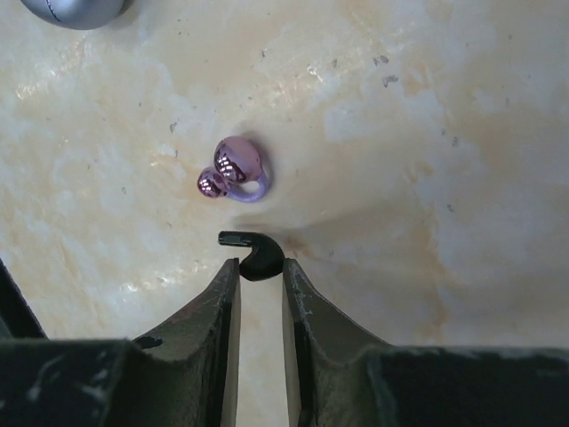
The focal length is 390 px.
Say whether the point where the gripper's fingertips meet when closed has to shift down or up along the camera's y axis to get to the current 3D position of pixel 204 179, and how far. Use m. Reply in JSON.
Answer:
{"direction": "up", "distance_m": 0.035}

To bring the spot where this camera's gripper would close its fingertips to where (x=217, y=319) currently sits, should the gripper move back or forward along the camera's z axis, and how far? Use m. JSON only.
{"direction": "back", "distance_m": 0.062}

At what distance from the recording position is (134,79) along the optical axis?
159 millimetres

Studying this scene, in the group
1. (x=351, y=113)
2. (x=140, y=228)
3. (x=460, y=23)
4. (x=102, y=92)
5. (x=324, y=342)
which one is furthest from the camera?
(x=140, y=228)

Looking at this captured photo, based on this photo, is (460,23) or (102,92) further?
(102,92)

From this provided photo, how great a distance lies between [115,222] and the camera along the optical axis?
0.636ft

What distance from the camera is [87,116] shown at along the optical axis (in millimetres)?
176

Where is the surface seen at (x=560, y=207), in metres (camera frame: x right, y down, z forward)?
(0.084, -0.002, 0.118)

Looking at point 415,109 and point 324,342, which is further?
point 415,109

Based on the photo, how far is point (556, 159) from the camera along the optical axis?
11.4cm

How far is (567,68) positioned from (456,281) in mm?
74

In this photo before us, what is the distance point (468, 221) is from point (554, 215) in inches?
0.94

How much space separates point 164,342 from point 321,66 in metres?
0.10

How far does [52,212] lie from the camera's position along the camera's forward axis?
210 mm

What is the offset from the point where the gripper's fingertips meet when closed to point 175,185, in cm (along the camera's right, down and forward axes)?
(-4.1, -3.4, 2.2)

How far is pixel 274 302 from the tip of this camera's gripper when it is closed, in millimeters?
31

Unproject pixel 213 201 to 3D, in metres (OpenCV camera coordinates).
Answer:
(-0.031, -0.005, 0.166)

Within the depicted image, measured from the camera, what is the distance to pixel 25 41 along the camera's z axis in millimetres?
174

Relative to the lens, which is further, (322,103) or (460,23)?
(322,103)

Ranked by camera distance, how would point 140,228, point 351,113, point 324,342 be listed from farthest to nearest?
1. point 140,228
2. point 351,113
3. point 324,342

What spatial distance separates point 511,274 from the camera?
131mm

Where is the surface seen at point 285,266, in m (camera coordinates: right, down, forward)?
(0.000, 0.018, 0.134)

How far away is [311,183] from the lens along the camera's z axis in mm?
146

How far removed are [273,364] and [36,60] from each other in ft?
0.60

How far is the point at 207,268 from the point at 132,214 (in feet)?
0.15

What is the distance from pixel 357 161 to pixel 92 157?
0.13m

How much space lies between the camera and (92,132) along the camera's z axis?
0.18 metres
